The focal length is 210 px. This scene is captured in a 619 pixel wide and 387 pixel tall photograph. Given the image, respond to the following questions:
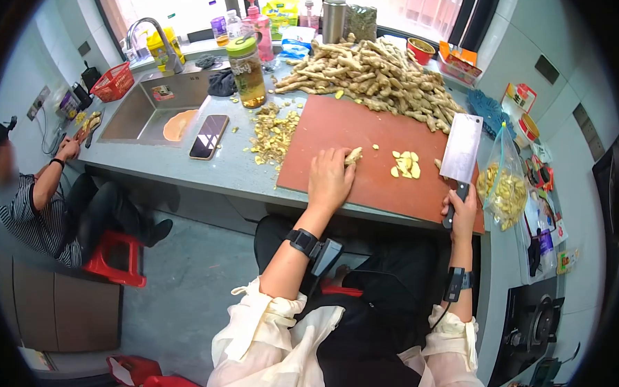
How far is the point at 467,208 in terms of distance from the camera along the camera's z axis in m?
0.352

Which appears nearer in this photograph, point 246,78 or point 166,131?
point 246,78

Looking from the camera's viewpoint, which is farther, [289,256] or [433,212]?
[433,212]

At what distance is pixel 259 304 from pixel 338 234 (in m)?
0.994

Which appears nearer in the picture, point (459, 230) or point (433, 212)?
point (459, 230)

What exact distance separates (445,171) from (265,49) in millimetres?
682

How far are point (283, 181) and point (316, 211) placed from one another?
11.4 centimetres

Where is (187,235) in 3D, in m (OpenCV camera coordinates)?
(-0.782, 0.271, 1.181)

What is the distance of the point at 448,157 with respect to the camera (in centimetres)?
42.2

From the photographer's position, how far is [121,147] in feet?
1.638

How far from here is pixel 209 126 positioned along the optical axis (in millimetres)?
515

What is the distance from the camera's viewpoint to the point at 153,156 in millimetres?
499

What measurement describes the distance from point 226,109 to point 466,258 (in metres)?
0.726

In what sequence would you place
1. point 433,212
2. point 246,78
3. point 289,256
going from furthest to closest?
point 246,78 > point 433,212 > point 289,256

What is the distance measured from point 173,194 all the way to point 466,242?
1.552 meters

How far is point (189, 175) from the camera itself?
1.546 ft

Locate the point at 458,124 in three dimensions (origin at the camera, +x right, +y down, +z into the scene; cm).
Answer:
(36.6, -16.9, 40.6)

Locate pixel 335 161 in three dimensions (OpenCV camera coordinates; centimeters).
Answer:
(5.1, -6.2, 40.3)

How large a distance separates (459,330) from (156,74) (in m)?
1.415

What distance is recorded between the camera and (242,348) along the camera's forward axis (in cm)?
21.9

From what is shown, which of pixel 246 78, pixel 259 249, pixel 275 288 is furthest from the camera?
pixel 259 249

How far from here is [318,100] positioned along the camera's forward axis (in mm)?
561

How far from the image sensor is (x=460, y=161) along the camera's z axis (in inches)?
15.57
